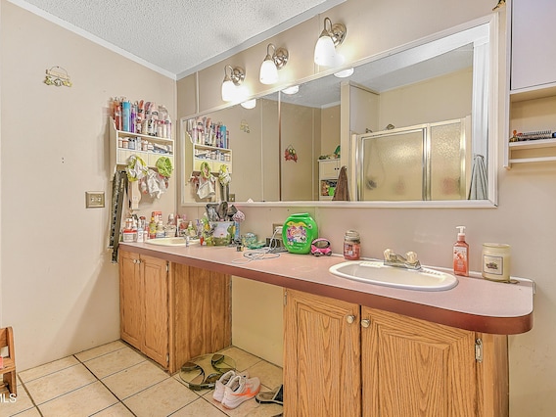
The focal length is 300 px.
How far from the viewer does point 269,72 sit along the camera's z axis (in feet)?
6.75

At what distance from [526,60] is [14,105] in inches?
113

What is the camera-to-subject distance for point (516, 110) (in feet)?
4.04

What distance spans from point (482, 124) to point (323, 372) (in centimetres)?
130

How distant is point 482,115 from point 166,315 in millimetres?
2150

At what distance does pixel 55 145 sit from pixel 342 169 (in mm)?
2095

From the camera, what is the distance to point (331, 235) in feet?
6.04

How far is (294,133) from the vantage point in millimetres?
2054

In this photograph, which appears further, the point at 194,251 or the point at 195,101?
the point at 195,101

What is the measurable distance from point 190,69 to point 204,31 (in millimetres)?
631

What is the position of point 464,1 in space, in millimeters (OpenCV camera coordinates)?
(855, -949, 1353)

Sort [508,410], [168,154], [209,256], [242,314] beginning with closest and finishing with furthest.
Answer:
[508,410], [209,256], [242,314], [168,154]

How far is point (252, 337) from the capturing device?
2292mm

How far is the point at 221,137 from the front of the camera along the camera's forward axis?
258 cm

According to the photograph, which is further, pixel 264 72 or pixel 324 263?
pixel 264 72

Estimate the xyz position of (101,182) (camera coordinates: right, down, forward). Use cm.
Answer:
(-147, -22, 246)

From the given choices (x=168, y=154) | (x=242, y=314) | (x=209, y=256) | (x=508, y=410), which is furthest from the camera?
(x=168, y=154)

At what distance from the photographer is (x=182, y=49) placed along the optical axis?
2.47 m

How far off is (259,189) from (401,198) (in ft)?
3.55

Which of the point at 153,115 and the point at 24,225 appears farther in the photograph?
the point at 153,115

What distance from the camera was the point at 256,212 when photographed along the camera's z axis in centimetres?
229

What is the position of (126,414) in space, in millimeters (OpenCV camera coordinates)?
(-840, 1145, 1649)

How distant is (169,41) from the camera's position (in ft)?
7.76
